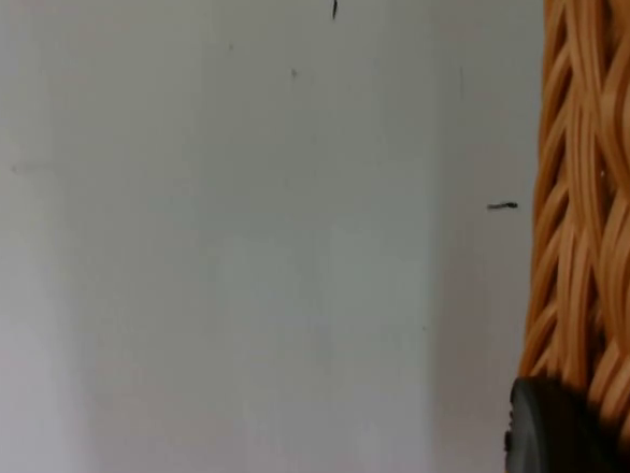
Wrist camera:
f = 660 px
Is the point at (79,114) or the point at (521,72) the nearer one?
Between the point at (79,114) and the point at (521,72), the lens is nearest to the point at (79,114).

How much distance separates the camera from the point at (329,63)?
From the lens, the point at (329,63) is about 22.7 cm away.

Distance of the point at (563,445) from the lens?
Judging by eye, the point at (563,445) is 11.4 cm from the camera.

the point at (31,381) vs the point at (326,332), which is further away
Of the point at (31,381) and the point at (326,332), the more distant from the viewpoint is the point at (326,332).

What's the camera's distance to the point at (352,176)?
From the viewpoint of this photo, the point at (352,176) is 23.7 cm away.

